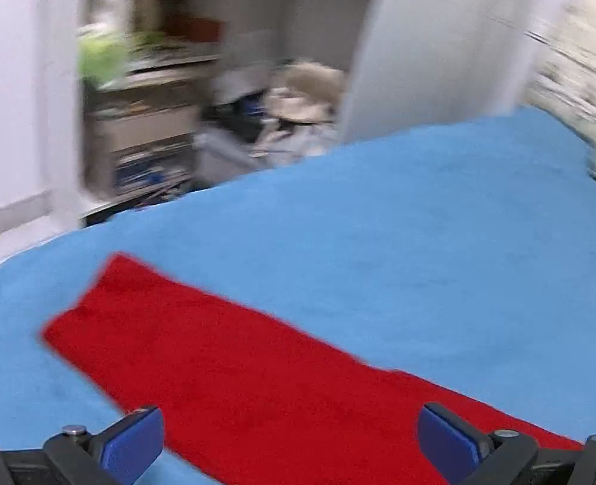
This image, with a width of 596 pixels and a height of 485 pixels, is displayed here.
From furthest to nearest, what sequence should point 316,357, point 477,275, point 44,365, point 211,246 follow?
1. point 477,275
2. point 211,246
3. point 316,357
4. point 44,365

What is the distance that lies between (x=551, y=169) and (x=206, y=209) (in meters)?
0.760

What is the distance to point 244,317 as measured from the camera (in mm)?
277

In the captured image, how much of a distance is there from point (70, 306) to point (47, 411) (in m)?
0.075

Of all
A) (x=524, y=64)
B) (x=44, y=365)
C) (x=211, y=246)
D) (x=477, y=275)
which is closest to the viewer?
(x=44, y=365)

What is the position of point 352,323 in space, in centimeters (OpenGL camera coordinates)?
(3.8, -5.6, -30.3)

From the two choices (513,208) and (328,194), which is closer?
(328,194)

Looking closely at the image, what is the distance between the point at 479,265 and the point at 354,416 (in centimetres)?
24.8

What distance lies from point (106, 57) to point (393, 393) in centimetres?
67.4

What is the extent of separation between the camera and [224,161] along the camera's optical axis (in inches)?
37.68

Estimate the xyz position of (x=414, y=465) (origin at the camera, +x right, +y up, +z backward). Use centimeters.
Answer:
(6.6, -12.2, -21.7)

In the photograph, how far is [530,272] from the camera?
44.1 centimetres

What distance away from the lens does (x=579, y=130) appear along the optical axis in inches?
48.53

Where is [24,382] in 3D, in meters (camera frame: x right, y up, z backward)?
(-0.149, -0.070, -0.197)

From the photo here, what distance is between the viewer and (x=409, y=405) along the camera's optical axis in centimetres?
25.3

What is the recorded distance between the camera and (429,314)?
33.4 cm

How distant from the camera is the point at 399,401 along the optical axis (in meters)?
0.255

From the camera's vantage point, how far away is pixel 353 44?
756 millimetres

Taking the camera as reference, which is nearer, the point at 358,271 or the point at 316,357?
the point at 316,357

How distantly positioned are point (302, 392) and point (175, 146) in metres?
0.803

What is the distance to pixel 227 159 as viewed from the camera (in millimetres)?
946

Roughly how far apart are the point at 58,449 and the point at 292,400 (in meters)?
0.169

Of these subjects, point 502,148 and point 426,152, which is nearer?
point 426,152
